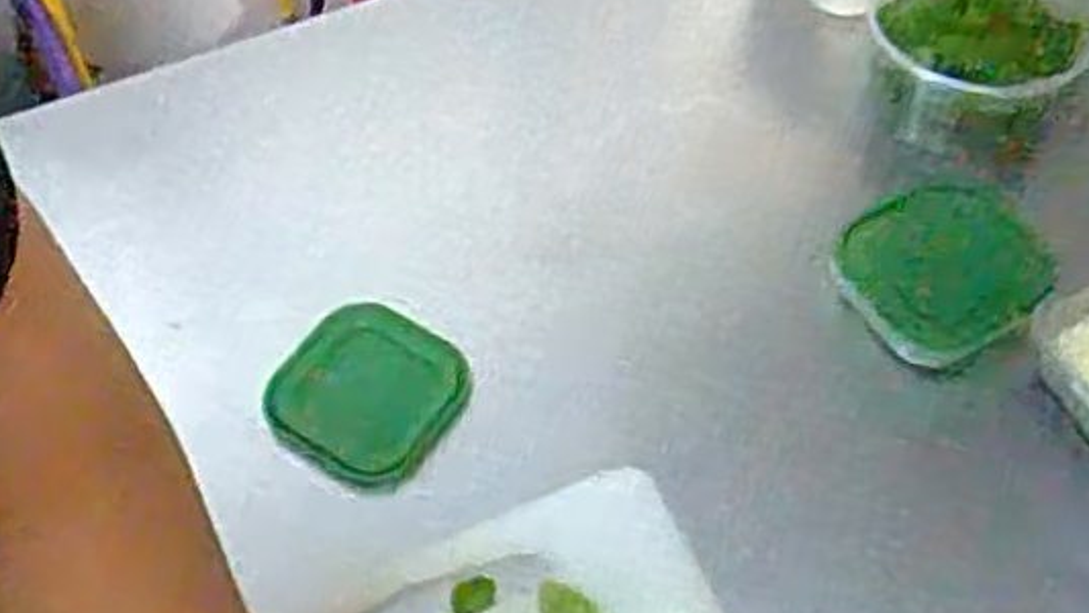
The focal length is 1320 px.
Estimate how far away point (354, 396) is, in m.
0.661
